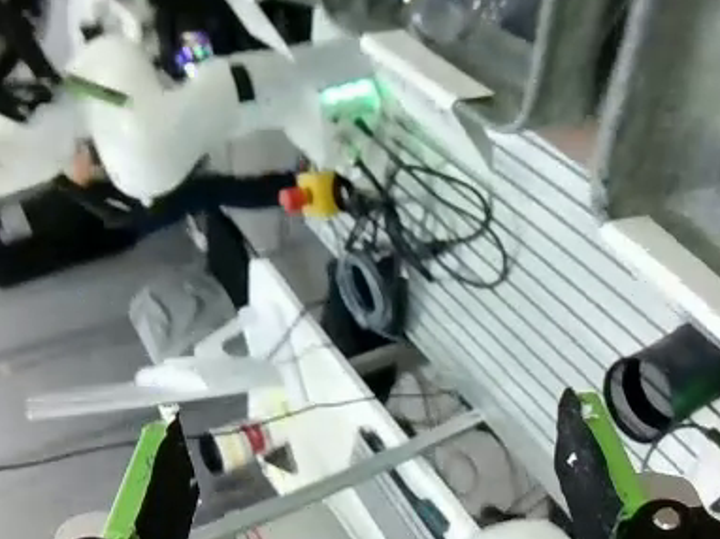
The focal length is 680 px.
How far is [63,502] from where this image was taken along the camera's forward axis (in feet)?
9.465

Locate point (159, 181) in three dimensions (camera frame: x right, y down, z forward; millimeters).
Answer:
(-262, -114, 868)

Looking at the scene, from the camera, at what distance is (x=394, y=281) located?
101.2 cm

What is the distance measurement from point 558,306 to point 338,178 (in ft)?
1.469

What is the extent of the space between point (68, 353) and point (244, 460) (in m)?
2.586

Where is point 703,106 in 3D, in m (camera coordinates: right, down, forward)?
(0.205, -0.096, 0.366)

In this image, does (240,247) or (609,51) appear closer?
(609,51)

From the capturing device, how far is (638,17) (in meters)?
0.312

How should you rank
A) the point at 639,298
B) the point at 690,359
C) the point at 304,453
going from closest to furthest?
the point at 690,359
the point at 639,298
the point at 304,453

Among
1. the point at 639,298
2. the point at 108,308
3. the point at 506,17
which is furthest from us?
the point at 108,308

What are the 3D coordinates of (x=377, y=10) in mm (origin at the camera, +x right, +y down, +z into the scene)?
(17, -241, 611)

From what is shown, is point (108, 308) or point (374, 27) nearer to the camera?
point (374, 27)

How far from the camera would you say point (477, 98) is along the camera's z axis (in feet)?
1.555

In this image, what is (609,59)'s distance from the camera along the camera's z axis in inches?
17.00

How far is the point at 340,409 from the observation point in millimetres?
1050

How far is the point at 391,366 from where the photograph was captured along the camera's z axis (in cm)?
151.8

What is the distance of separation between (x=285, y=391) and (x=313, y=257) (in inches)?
65.17

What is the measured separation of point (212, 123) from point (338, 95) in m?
0.178

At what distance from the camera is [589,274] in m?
0.707

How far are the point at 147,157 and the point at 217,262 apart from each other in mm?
1996

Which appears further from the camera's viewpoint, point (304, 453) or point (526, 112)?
point (304, 453)

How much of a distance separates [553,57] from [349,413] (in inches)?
29.05

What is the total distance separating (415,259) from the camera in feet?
3.166
